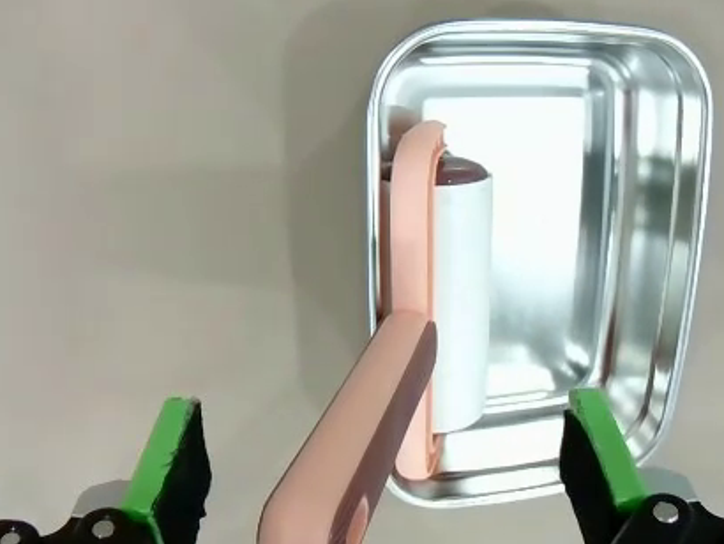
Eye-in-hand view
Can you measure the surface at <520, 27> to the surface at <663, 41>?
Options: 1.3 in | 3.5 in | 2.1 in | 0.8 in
2.1 in
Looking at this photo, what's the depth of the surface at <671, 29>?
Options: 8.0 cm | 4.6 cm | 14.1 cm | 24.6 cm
24.6 cm
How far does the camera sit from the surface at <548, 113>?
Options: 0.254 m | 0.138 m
0.254 m
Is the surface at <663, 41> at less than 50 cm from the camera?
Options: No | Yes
Yes
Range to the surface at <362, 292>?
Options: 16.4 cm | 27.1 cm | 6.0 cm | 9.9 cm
27.1 cm
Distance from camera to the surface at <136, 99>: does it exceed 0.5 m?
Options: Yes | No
No
